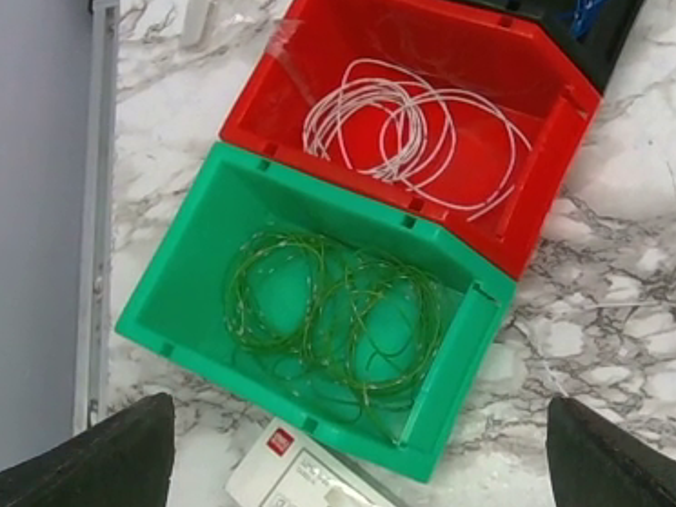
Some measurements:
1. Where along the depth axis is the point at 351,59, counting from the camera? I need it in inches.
18.7 in.
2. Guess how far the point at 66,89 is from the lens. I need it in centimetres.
58.2 cm.
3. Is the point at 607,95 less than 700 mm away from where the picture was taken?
Yes.
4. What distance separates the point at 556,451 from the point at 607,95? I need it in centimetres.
36.1 cm.
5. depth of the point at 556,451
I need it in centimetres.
13.2 cm.
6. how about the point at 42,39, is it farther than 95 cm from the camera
No.
